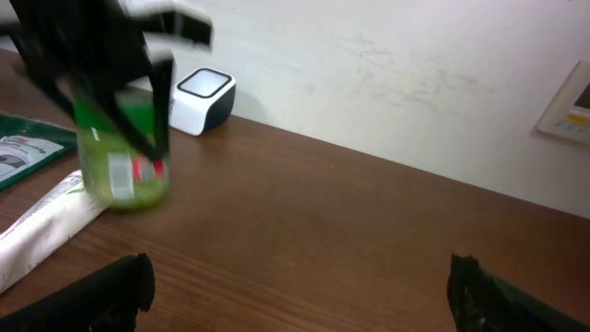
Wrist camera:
> Must the jaws be moved left so they line up with the green-lidded jar? (Y/N)
Y
> What distance along the pointing axis separates the jaws from the green-lidded jar? Give it in cm. No need to be exact. Spell it out.
Fifteen centimetres
